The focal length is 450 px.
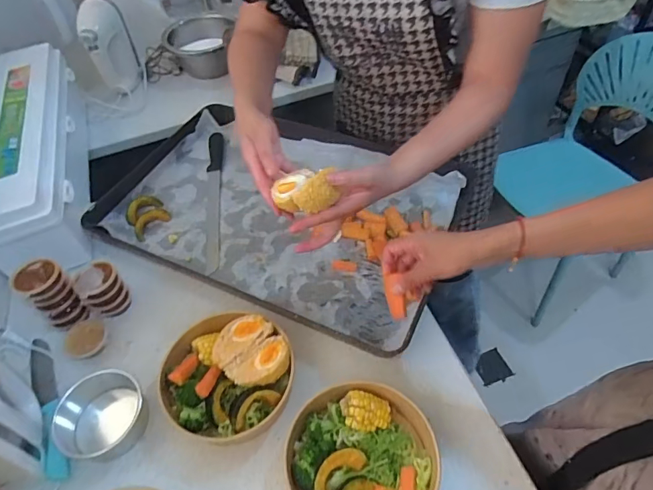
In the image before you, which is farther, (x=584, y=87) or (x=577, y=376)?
(x=577, y=376)

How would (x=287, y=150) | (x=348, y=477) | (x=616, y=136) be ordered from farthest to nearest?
1. (x=616, y=136)
2. (x=287, y=150)
3. (x=348, y=477)

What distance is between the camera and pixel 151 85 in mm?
1097

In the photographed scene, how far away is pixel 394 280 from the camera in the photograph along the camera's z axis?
1.757 ft

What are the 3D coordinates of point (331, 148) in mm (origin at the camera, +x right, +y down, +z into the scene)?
(10, -195, 904)

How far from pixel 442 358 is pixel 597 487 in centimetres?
23.3

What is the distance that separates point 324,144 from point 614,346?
1.242 metres

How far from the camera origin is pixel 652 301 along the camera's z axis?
1446mm

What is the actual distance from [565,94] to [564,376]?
943 millimetres

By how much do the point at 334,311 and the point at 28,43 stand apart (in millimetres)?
845

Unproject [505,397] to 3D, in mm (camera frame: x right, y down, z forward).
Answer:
(599, 509, 1498)

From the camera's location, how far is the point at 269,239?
78.3 centimetres

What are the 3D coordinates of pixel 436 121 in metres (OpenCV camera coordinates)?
(0.154, -0.173, 0.632)

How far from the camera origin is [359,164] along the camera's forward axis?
2.941 feet

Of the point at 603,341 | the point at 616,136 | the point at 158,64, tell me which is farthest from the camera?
the point at 616,136

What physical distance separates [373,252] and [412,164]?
7.08 inches

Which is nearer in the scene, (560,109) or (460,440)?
(460,440)

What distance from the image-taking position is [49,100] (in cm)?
86.6

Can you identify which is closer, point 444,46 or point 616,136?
point 444,46

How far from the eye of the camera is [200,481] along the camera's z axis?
21.81 inches

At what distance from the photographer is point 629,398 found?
1.465 feet

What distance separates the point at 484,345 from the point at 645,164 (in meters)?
0.966

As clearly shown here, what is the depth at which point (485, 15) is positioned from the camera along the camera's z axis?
1.883 feet
